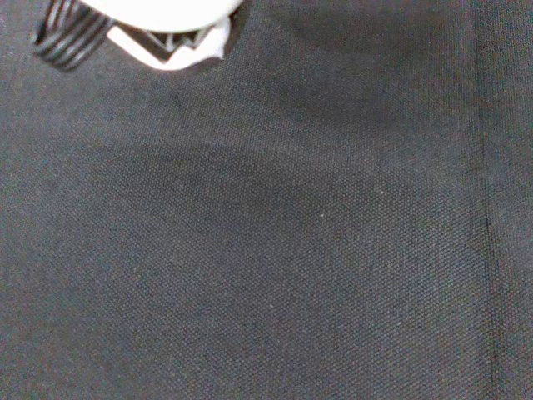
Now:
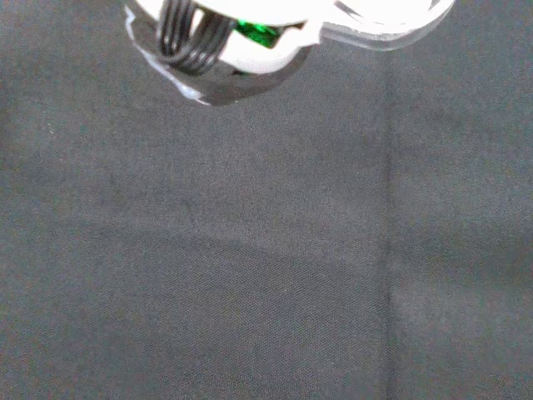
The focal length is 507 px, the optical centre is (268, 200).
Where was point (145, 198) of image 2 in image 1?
[118, 94]
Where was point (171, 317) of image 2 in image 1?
[152, 258]
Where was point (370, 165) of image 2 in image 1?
[449, 29]
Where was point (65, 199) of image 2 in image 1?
[9, 100]
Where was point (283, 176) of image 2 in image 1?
[317, 53]
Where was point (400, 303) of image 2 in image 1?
[505, 229]
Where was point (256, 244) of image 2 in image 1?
[277, 151]
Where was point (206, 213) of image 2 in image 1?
[205, 111]
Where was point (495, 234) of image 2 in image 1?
out of view
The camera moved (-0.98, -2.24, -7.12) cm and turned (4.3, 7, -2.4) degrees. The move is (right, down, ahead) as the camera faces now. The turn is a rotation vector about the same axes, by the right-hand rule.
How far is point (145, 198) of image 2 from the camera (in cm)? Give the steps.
Match in image 1: (118, 94)
Lens distortion: small
Without the rotation = (118, 94) rotated by (-4.3, -7, 2.4) degrees = (54, 122)
Shift in x = 54 - 145 = -91 px
Pixels from centre = 54 - 268 = -214 px
Depth = (focal length * move right - pixels from centre * move ahead) / shift = (507 * (-0.98) - (-214) * (-7.12)) / (-91) = (-496.86 - 1523.68) / (-91) = -2020.54 / (-91) = 22.2 cm
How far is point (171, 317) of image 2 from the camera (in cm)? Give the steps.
Match in image 1: (152, 258)
Lens distortion: small
Without the rotation = (152, 258) rotated by (-4.3, -7, 2.4) degrees = (80, 293)
Shift in x = 80 - 171 = -91 px
Pixels from centre = 80 - 268 = -188 px
Depth = (focal length * move right - pixels from centre * move ahead) / shift = (507 * (-0.98) - (-188) * (-7.12)) / (-91) = (-496.86 - 1338.56) / (-91) = -1835.42 / (-91) = 20.2 cm
